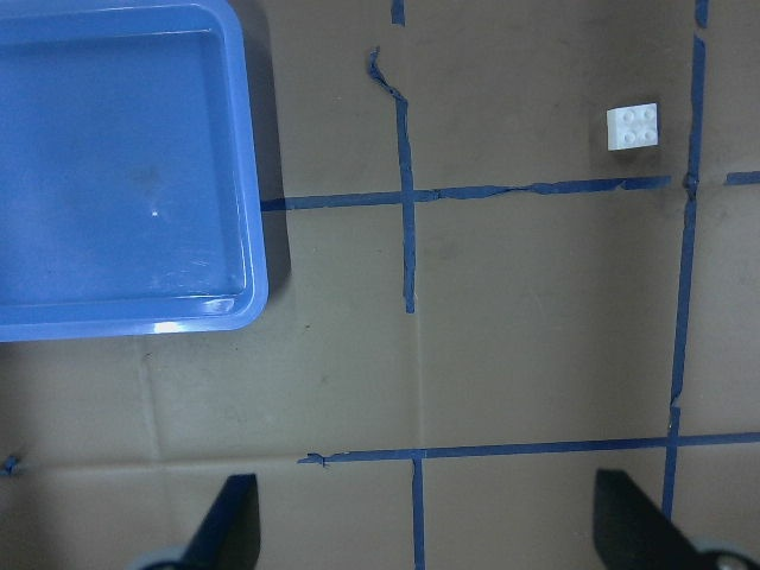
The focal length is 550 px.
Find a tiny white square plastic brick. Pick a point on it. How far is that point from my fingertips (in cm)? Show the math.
Where the fingertips would meet: pixel (424, 487), depth ≈ 16.0 cm
Tiny white square plastic brick: pixel (632, 125), depth ≈ 42.9 cm
Forward = object depth − fingertip depth = 42.9 − 16.0 = 26.9 cm
Right of the fingertips ≈ 18.1 cm
Down from the fingertips ≈ -18.2 cm
Total distance = √(forward² + right² + down²) = √(26.9² + 18.1² + (-18.2)²) = 37.2 cm
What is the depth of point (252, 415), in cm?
50.9
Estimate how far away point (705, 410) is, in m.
0.504
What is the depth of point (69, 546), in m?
0.543
